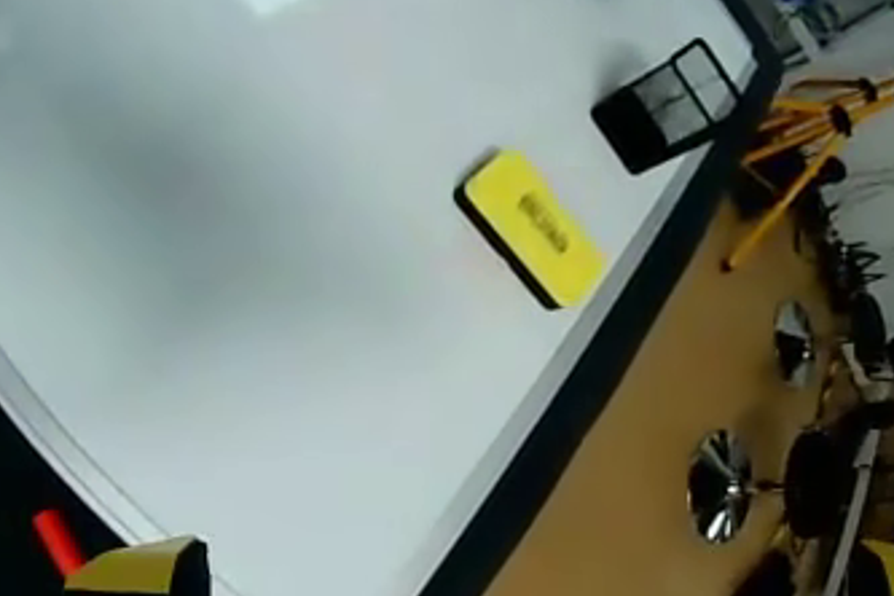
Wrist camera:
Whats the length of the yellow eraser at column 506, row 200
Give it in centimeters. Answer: 11.1 cm
